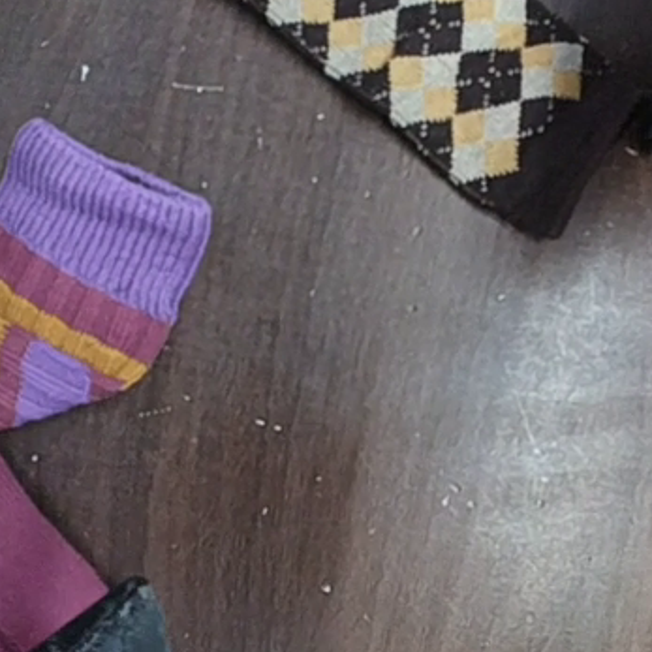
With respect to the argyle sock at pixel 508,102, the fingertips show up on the left side of the frame.
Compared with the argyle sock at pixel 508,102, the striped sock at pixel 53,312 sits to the left in the photo.
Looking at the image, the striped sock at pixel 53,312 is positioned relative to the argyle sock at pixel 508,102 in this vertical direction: down.
